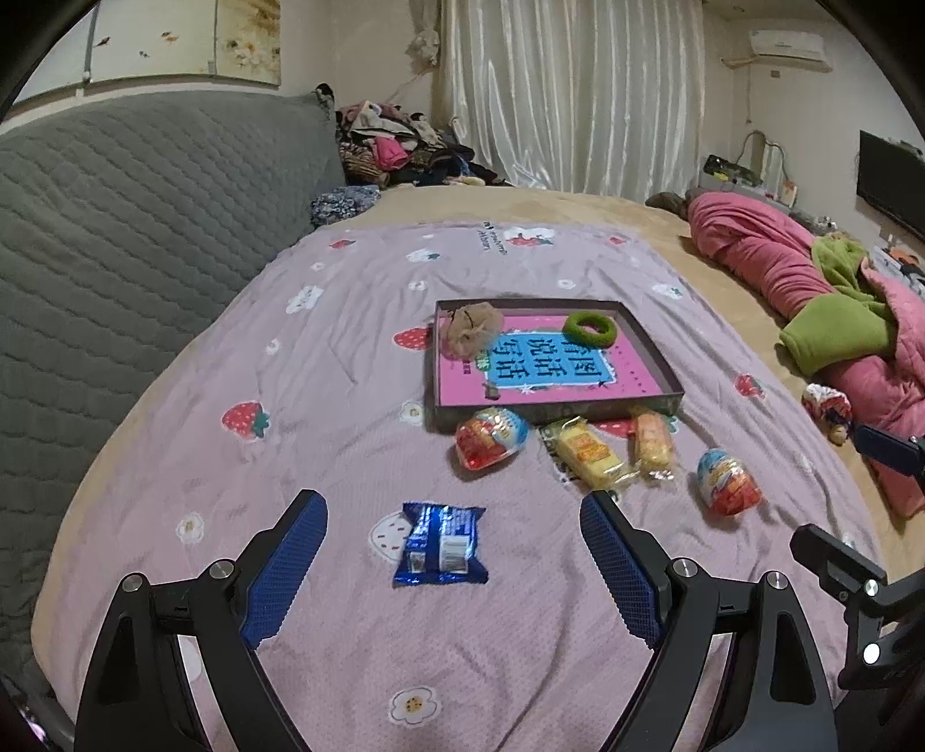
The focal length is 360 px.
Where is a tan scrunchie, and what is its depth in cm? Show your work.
Location: (472, 330)
Endpoints: (448, 321), (495, 342)
Span in pixels = sqrt((495 - 448)^2 + (342 - 321)^2) = 51 px
Actual span ≈ 6.8 cm
Depth = focal length * actual span / span in pixels = 360 * 6.8 / 51 = 48.0 cm
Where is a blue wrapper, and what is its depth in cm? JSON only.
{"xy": [441, 544], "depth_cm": 26.1}
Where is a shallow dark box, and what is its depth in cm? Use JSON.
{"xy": [653, 359], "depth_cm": 45.3}
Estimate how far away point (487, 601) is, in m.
0.241
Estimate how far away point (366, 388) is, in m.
0.430
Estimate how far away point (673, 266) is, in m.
0.731
